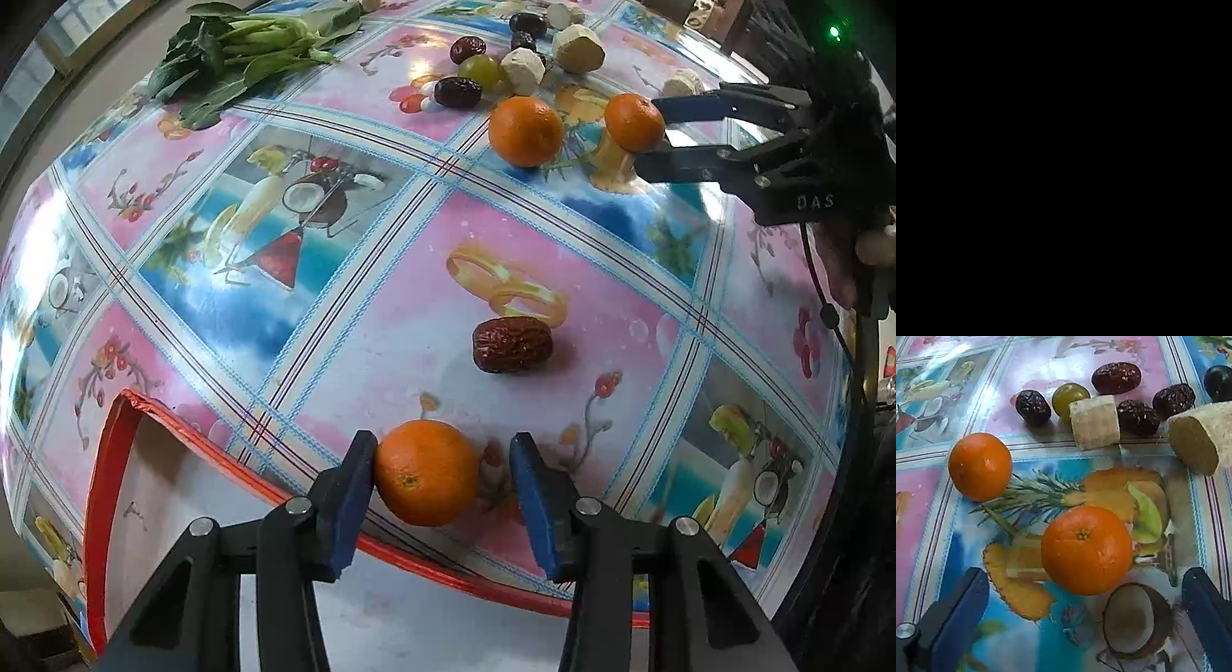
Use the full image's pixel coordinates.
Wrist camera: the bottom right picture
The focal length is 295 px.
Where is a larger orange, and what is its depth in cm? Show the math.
Position in the image: (1086, 549)
Edges: (1048, 575), (1126, 527)
Span in pixels = √((1126 − 1048)² + (575 − 527)²) = 92 px
True span ≈ 3.3 cm
Distance from the camera = focal length × true span ÷ span in pixels = 295 × 3.3 ÷ 92 = 10.6 cm
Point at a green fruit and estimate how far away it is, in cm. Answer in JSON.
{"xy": [1070, 398], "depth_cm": 15.4}
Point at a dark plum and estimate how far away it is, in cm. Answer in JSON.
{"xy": [1226, 382], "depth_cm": 14.5}
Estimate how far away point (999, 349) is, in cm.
23.6
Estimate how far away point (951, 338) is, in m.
0.262
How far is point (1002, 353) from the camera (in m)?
0.230
